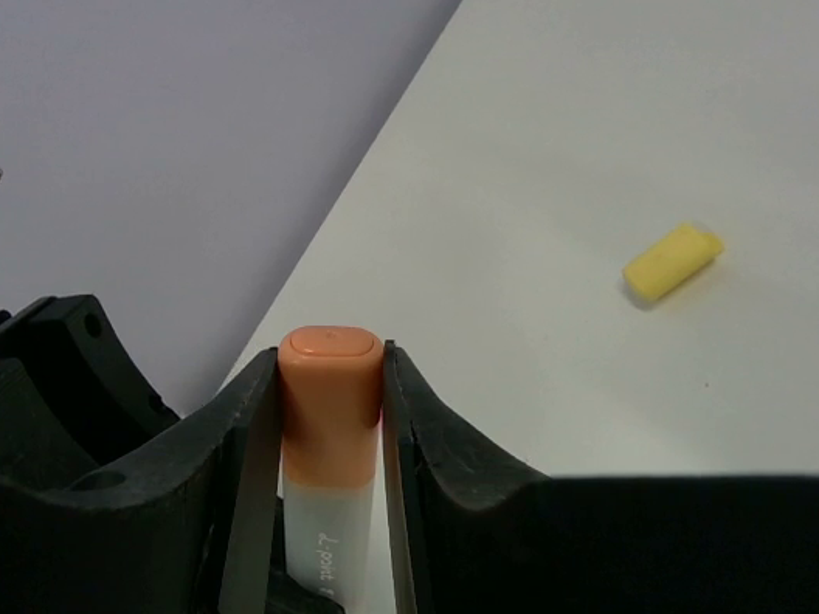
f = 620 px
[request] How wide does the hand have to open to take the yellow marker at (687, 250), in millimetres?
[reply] 21 mm
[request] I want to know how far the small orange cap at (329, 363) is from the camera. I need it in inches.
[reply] 5.1 in
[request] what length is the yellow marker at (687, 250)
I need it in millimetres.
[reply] 44 mm
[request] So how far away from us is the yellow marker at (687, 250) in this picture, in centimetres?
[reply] 28.7 cm
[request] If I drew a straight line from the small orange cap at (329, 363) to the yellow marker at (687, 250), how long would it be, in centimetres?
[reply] 22.8 cm
